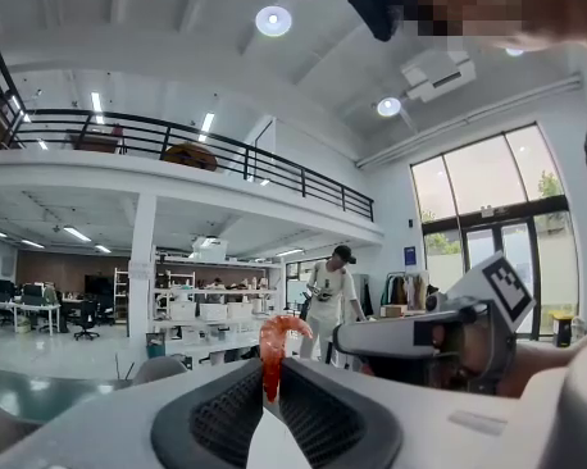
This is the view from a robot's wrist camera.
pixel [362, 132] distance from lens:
5.71 m
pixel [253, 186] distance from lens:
2.94 m
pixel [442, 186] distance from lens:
4.51 m
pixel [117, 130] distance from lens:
2.16 m
